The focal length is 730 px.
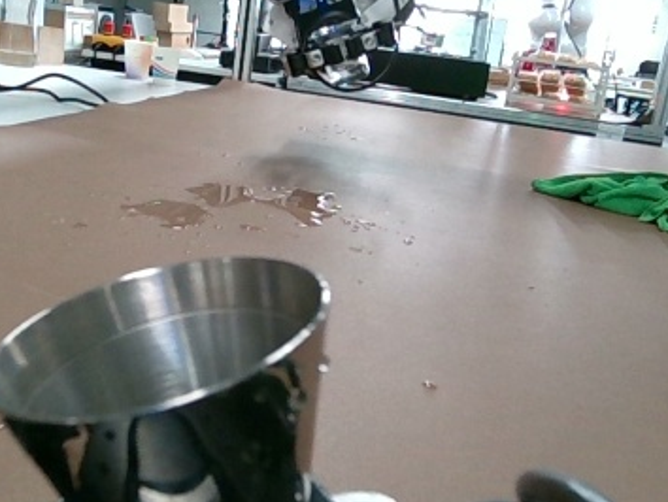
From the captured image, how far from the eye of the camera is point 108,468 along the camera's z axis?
92 mm

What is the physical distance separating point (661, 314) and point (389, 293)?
19.8cm

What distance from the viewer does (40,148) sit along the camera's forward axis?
0.744 meters

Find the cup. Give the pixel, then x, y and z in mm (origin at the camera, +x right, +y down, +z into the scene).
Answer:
(165, 374), at (-31, 23, 134)

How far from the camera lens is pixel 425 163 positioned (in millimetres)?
1018

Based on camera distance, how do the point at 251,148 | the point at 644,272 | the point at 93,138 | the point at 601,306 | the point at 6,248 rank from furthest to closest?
the point at 251,148 → the point at 93,138 → the point at 644,272 → the point at 601,306 → the point at 6,248

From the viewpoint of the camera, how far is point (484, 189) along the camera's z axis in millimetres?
888

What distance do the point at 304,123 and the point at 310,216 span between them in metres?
0.635

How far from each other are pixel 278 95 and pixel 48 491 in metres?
1.494

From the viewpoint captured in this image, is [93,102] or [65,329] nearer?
[65,329]

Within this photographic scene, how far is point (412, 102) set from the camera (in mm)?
2302

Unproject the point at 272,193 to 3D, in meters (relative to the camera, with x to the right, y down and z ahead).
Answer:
(-0.060, -0.056, 0.701)

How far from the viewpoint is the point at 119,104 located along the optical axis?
1.144m

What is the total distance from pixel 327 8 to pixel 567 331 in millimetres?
495

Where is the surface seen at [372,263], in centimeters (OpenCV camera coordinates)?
(2.7, 0.8, 53.7)

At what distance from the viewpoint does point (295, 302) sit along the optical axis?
12.9 cm

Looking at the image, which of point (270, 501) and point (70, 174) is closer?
point (270, 501)

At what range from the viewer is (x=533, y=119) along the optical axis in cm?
228.9
